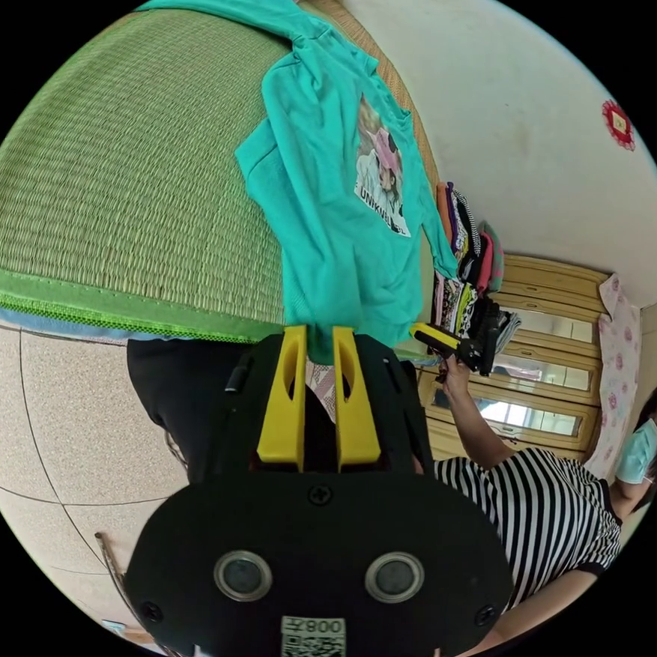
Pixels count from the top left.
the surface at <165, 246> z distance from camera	12.4cm
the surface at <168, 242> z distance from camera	12.5cm
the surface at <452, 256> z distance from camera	100.7cm
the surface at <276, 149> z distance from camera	16.3cm
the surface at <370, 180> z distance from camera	37.3cm
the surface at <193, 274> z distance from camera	14.6cm
